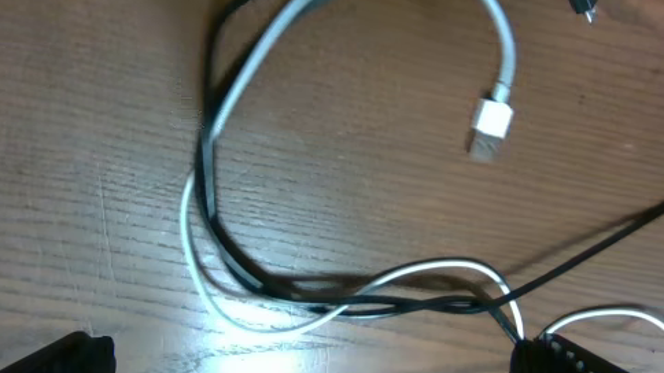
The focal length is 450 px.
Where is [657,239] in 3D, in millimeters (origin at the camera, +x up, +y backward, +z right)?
(-29, -246, 177)

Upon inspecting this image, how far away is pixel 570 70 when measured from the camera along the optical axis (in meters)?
0.208

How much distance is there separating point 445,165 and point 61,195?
0.170m

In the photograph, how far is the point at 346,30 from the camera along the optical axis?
18.5 centimetres

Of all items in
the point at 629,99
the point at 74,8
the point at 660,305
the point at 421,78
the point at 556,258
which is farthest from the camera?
the point at 660,305

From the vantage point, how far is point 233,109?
0.186 metres

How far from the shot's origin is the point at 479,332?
0.801 ft

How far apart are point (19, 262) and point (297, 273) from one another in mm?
123

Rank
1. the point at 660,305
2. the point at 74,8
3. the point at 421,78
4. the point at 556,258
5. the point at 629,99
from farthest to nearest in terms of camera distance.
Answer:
the point at 660,305, the point at 556,258, the point at 629,99, the point at 421,78, the point at 74,8

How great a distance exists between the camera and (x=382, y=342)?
234 millimetres

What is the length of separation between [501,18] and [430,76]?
3.8 centimetres

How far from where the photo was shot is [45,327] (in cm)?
19.9

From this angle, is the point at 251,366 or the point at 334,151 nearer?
the point at 334,151

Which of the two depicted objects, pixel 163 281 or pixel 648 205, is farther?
pixel 648 205

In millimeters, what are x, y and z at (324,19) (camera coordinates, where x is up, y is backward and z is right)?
(67, -183, -3)

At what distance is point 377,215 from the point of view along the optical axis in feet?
0.696

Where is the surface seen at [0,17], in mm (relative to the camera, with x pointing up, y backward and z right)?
(63, -162, -123)

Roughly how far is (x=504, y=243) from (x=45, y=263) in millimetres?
218

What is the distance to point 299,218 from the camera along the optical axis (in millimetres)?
206

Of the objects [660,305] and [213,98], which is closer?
[213,98]

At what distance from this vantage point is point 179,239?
0.198 m

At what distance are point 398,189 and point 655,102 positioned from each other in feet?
0.435

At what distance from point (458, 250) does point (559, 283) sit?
0.214 feet
